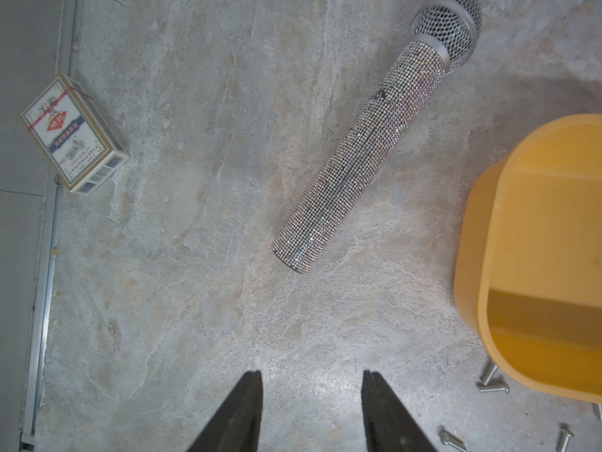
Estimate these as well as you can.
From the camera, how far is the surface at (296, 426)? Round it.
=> approx. 23 cm
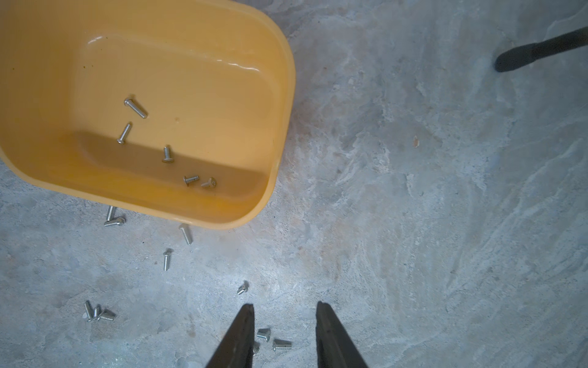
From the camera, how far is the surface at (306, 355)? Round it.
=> approx. 26 cm
